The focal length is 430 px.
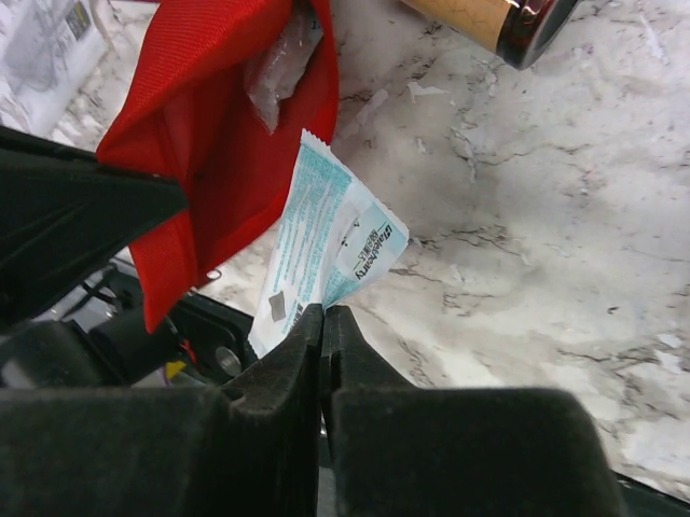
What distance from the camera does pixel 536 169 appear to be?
18.2 centimetres

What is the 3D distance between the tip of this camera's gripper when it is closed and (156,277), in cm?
8.8

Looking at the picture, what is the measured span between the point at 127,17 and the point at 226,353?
0.870 ft

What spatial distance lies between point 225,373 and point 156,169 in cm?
25.9

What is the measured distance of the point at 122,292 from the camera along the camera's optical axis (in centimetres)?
43.3

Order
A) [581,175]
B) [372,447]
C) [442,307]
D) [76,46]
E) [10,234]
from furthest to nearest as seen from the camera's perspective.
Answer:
1. [76,46]
2. [442,307]
3. [581,175]
4. [10,234]
5. [372,447]

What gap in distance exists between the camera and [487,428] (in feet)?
0.11

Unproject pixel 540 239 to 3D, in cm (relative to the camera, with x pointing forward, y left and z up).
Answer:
(19.3, -8.8, 1.0)

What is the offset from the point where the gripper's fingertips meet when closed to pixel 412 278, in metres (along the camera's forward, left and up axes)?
(0.090, -0.044, 0.008)

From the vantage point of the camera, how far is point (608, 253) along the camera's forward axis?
0.588ft

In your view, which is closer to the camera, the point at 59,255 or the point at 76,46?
the point at 59,255

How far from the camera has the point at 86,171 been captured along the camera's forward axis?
0.15 meters

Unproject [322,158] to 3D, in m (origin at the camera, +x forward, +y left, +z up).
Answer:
(0.140, 0.008, 0.034)

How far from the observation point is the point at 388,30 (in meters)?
0.19

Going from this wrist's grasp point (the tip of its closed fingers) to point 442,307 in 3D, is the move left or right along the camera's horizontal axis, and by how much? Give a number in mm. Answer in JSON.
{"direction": "right", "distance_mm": 60}

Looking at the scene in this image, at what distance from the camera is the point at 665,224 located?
16.4 centimetres

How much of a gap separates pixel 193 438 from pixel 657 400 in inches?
8.90

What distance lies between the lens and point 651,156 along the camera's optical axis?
158 mm

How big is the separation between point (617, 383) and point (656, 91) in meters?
0.13

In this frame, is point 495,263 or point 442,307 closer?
point 495,263

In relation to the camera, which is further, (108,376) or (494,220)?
(108,376)

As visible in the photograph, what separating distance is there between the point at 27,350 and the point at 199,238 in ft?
0.66

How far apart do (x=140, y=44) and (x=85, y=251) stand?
0.20m

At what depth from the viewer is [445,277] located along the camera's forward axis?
0.23 m

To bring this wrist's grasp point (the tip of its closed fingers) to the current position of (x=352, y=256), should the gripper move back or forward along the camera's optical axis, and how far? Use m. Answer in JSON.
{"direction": "back", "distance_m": 0.018}

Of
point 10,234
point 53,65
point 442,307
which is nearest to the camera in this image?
point 10,234

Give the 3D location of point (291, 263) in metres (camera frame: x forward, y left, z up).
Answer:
(0.162, 0.021, -0.001)
